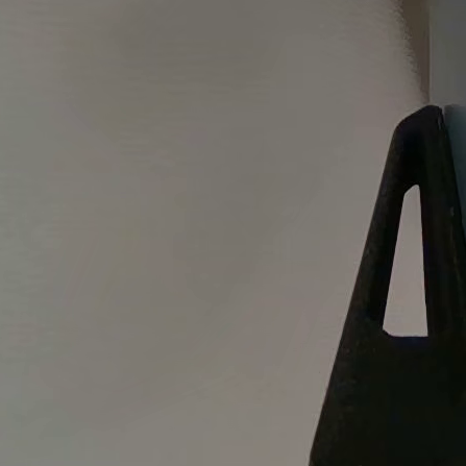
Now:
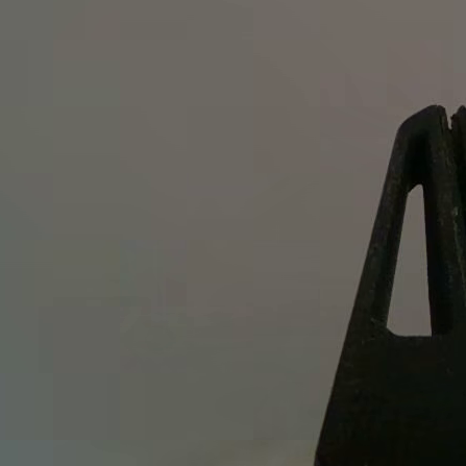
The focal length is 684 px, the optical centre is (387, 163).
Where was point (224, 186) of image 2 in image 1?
out of view
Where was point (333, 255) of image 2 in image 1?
out of view
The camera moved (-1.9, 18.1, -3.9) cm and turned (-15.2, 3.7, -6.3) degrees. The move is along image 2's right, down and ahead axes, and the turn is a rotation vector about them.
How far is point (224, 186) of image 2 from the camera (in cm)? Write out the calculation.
In image 1: out of view, so can't triangulate
Estimated depth: about 47.9 cm
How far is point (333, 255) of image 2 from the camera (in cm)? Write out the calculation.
In image 1: out of view, so can't triangulate
Estimated depth: about 58.8 cm
